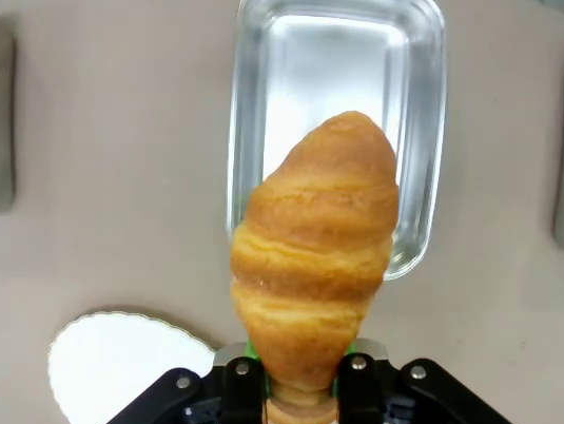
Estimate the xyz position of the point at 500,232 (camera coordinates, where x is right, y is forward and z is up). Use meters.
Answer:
(0.183, 0.284, -0.017)

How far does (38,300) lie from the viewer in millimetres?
317

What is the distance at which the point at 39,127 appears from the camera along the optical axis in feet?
0.919

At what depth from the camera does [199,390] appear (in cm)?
9.5

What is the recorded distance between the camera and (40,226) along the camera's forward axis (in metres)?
0.300

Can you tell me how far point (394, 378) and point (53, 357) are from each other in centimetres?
35.3

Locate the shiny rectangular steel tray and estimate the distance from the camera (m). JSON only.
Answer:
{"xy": [420, 116], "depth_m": 0.242}

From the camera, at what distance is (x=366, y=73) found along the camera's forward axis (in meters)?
0.260

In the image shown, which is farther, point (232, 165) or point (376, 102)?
point (376, 102)

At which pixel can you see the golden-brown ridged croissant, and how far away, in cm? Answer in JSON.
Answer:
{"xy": [314, 244], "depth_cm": 10.7}

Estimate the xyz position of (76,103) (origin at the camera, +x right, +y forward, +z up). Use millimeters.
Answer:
(-169, 275, 90)

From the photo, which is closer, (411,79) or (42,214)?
(411,79)

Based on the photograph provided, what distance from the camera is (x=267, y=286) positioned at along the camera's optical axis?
0.111 m

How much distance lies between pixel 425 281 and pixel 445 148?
109 mm

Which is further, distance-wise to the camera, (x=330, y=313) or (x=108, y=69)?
(x=108, y=69)

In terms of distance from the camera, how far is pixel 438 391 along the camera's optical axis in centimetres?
8.9

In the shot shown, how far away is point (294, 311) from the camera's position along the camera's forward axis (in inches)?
4.24

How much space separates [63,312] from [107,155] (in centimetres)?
16.2

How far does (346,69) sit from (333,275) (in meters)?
0.199
